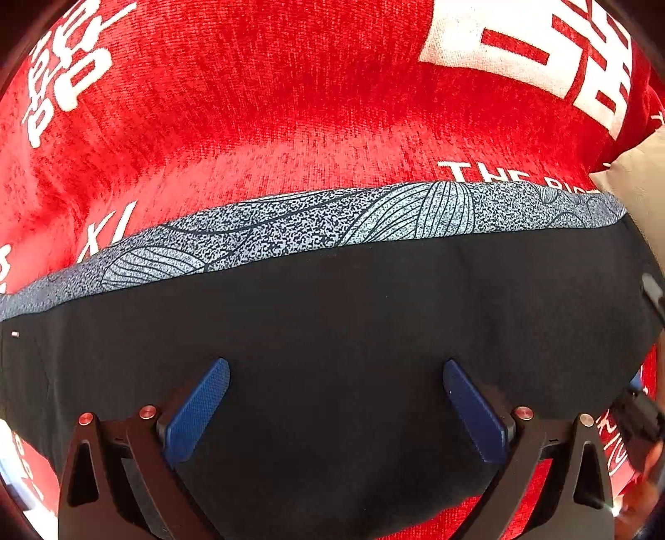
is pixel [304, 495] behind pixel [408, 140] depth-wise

nope

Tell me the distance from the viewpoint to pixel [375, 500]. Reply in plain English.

The distance from the camera to pixel [375, 500] is 0.082 metres.

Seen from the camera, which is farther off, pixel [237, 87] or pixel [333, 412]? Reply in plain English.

Looking at pixel [237, 87] and pixel [333, 412], the one further back is pixel [237, 87].

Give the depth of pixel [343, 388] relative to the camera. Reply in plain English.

Seen from the camera, pixel [343, 388] lies at a depth of 0.111 metres.

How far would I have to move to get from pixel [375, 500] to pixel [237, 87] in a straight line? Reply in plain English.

The distance separating pixel [375, 500] and pixel [237, 87] is roughly 0.284 metres.

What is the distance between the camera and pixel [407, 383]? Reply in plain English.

Along the camera's viewing axis, pixel [407, 383] is 0.109 metres out.

